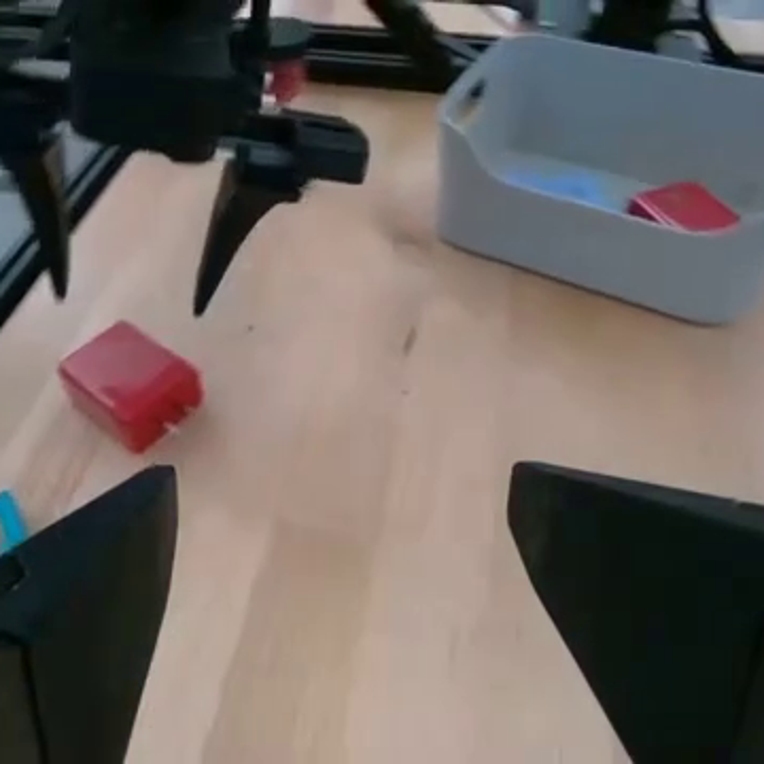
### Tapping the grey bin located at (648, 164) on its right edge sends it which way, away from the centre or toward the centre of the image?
toward the centre

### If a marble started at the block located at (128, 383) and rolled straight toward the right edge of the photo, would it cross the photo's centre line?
yes

